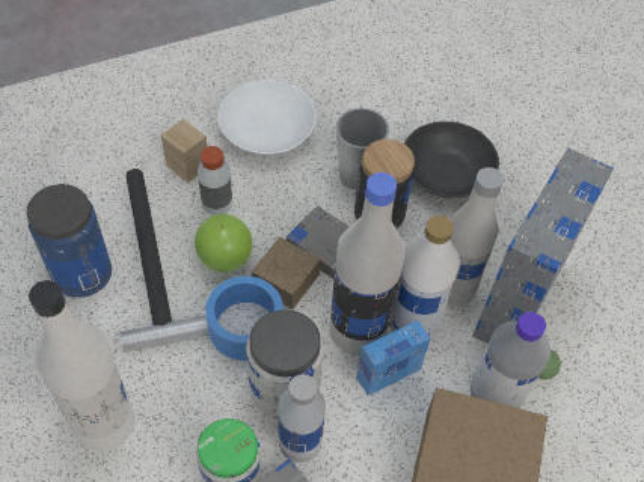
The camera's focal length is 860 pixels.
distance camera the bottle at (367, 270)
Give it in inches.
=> About 37.0 in.
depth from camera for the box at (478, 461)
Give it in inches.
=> It's about 37.3 in away.
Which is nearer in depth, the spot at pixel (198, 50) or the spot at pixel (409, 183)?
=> Should be the spot at pixel (409, 183).
